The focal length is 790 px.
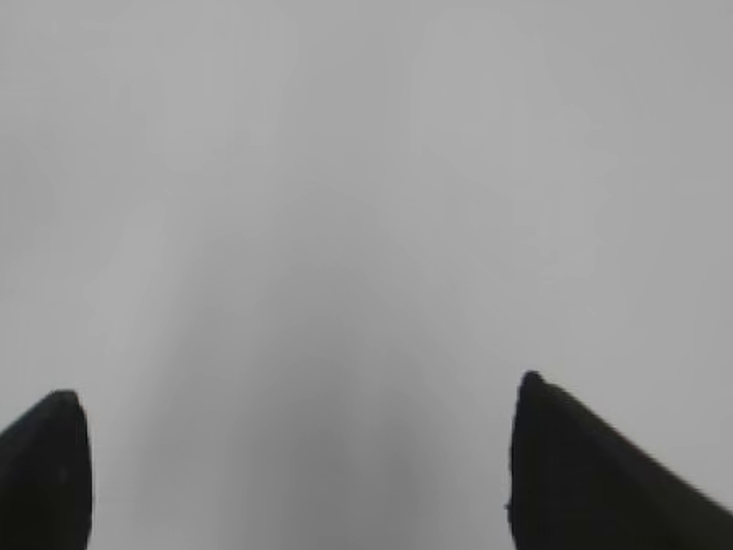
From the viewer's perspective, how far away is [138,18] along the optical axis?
0.368 meters

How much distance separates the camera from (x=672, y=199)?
38.2 centimetres

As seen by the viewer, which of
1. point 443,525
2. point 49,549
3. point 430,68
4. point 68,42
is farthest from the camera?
point 430,68

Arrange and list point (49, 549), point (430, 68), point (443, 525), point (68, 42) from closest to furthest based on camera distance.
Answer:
1. point (49, 549)
2. point (443, 525)
3. point (68, 42)
4. point (430, 68)

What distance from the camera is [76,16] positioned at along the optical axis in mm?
360

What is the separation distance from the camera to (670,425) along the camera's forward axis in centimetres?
32.6

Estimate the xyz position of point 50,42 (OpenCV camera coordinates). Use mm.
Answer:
(-142, -105, 350)

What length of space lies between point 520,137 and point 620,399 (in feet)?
0.427

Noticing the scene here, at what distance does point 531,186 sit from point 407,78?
0.260ft

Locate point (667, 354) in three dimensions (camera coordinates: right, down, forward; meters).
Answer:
(0.125, 0.033, 0.341)

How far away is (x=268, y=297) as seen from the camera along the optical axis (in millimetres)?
314

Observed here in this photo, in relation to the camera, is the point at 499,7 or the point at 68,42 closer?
the point at 68,42

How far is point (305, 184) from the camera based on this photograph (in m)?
0.344

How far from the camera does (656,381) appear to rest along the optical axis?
334 millimetres

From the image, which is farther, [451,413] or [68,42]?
[68,42]

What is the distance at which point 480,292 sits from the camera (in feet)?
1.103

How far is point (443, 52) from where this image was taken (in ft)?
1.303

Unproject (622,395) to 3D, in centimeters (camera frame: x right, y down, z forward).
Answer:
(10.2, 4.9, 32.7)

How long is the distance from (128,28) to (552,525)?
326 mm

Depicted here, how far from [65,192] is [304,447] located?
14.2 centimetres

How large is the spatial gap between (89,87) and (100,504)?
0.596 ft

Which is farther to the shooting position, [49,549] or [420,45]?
[420,45]

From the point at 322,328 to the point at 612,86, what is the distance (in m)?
0.206
